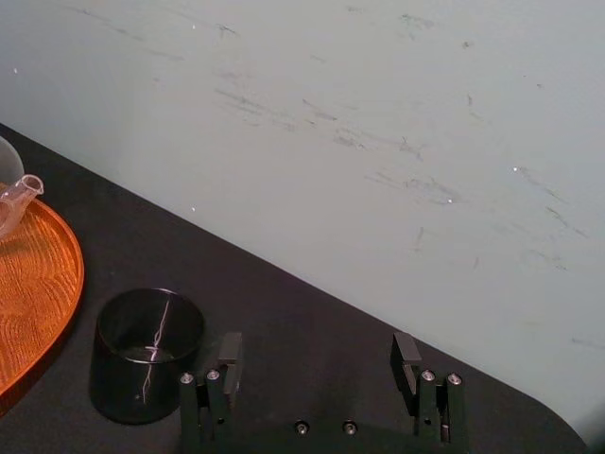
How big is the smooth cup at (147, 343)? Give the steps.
True span ≈ 8.3 cm
Edge pixels: (136, 423), (155, 290)
Apparent span = sqrt((155 - 136)^2 + (423 - 290)^2) = 134 px
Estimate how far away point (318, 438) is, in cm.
12.4
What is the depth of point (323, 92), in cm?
36.7
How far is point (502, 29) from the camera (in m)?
0.306
